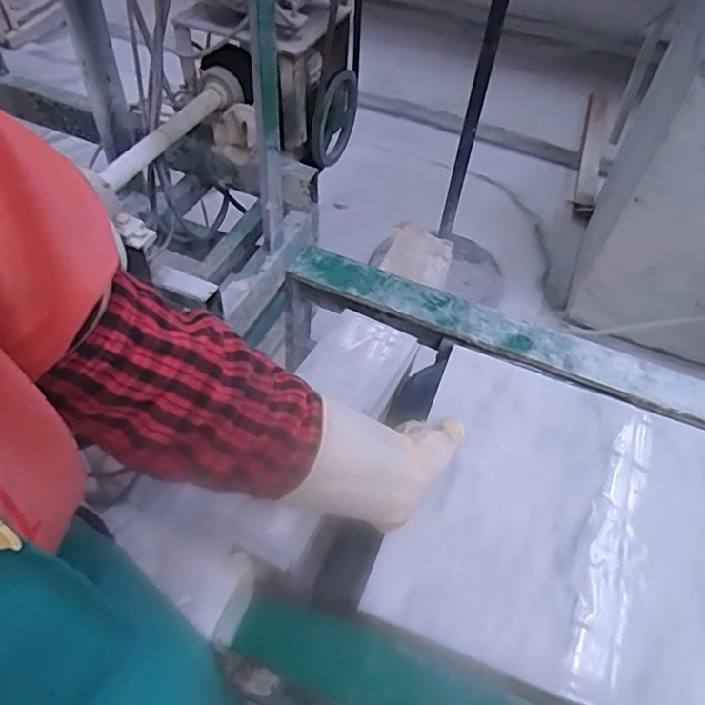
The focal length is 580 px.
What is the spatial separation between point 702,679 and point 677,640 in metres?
0.030

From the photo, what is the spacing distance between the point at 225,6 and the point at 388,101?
134.9 centimetres

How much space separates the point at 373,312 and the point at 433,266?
0.657 feet

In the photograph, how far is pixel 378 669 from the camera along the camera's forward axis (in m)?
0.486

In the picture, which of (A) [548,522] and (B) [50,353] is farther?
(A) [548,522]

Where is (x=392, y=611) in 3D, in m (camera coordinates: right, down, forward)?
(0.034, 0.214, 0.483)

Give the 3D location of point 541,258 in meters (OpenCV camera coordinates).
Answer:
(0.607, -0.301, 1.872)

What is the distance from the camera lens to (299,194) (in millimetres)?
1317

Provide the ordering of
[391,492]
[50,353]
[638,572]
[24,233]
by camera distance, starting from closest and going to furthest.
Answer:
[24,233] < [50,353] < [391,492] < [638,572]

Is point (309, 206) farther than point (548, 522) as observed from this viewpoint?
Yes

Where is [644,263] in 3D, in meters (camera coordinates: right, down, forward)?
(0.729, -0.222, 1.457)

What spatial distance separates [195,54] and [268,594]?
3.764ft

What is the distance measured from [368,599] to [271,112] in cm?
84.4

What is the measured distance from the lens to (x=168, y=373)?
327 millimetres

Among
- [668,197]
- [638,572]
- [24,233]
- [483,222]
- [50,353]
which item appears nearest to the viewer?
[24,233]

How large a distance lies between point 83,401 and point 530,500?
0.410m

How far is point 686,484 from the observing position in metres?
0.566

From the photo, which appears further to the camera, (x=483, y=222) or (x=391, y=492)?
(x=483, y=222)

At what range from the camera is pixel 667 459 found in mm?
584

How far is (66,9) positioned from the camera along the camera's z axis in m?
1.034

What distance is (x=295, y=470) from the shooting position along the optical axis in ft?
1.335

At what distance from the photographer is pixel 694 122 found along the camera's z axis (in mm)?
1188

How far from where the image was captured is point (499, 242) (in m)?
1.932
